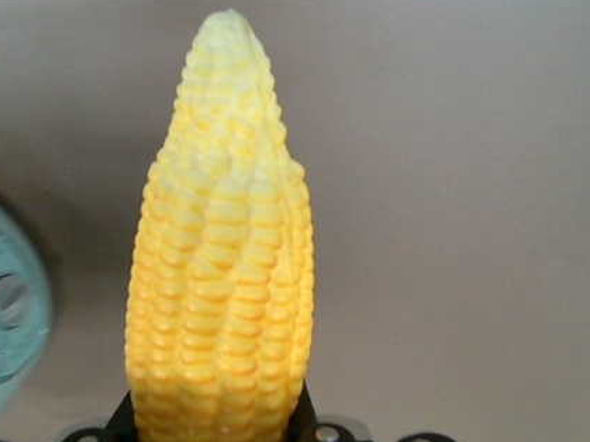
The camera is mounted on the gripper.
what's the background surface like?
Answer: plain greyish-beige surface
Not the pixel distance, the real one: how far is the point at [193, 406] from the point at [99, 345]? In inches, please. Digits only.
Answer: 17.7
Not the pixel distance, the real one: how far is the point at [432, 404] from the corn at [220, 272]? In inches, please. Digits only.
Answer: 18.6
Depth estimate for the corn at [220, 272], please. In inches, please. Digits only.
Answer: 4.1
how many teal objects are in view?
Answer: one, partly cut off at left
How much distance lies between the point at [404, 318] and the point at [207, 165], point to point? In inches, please. Digits only.
Answer: 15.9
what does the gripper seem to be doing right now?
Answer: holding a toy ear of corn
